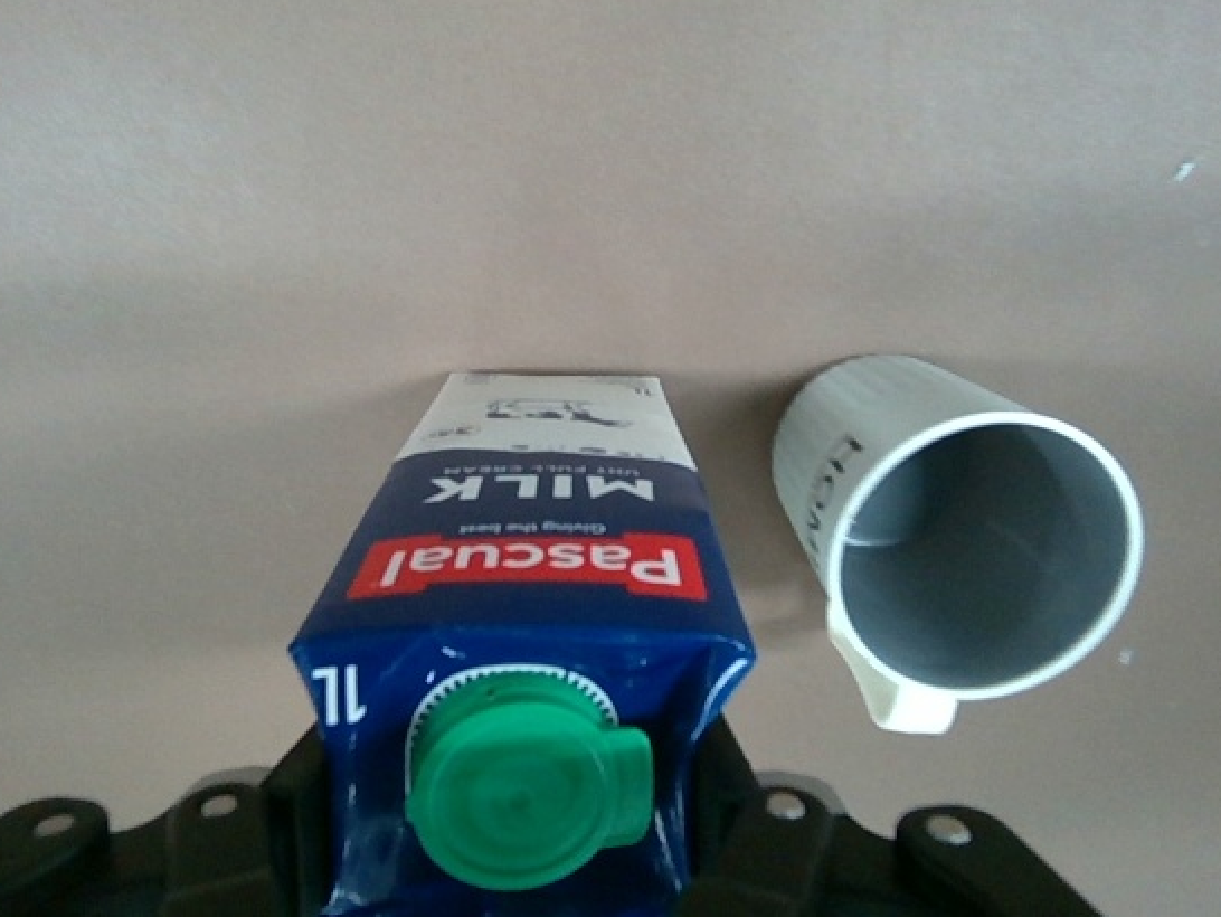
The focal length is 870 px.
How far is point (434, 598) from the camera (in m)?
0.130
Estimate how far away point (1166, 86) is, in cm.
28.5
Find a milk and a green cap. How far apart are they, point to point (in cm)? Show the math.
Milk: pixel (519, 620), depth ≈ 12.4 cm
Green cap: pixel (524, 786), depth ≈ 11.7 cm
Difference across the image ≈ 2.1 cm
Depth difference = 12.4 − 11.7 = 0.7 cm
Distance = √(difference across the image² + depth difference²) = √(2.1² + 0.7²) = 2.2 cm
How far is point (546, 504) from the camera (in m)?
0.169
